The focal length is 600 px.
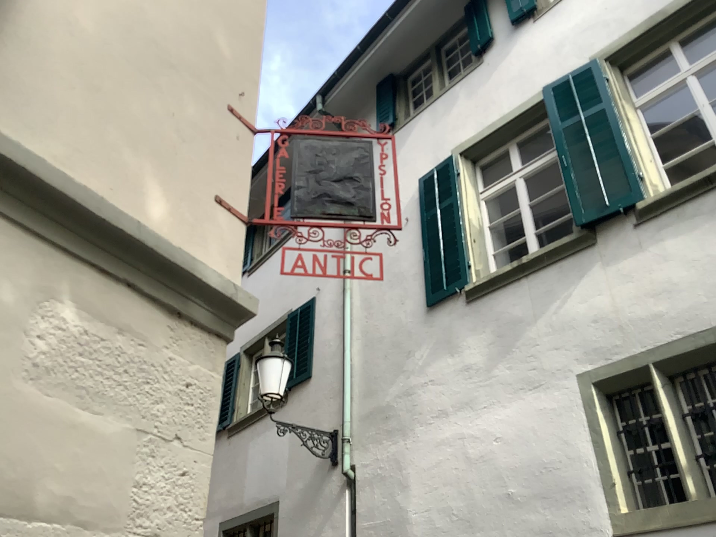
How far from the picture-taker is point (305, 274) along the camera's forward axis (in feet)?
8.40

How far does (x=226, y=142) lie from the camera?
2.73 metres

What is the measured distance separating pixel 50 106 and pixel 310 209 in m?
1.14

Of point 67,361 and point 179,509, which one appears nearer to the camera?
point 67,361

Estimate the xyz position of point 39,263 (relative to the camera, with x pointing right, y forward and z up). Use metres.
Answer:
(-0.90, 1.71, 0.02)

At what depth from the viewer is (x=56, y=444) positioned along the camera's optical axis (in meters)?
1.59

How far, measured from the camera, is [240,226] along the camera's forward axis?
2615 millimetres

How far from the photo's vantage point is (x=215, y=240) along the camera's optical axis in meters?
2.43

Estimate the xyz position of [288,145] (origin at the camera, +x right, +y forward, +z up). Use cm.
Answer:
(-31, 291, 60)

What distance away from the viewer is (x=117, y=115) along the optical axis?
2.18 m

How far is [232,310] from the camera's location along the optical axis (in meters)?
2.34

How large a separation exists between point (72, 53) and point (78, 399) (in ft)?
3.96

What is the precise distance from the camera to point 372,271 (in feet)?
8.59

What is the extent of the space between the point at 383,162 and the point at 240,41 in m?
1.00

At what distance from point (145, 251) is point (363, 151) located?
49.9 inches

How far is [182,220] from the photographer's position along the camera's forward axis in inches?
89.9

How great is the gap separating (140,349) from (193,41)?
153cm

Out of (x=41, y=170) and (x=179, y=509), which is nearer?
(x=41, y=170)

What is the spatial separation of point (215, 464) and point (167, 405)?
0.34 m

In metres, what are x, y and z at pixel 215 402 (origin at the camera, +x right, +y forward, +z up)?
(-0.50, 2.17, -0.49)
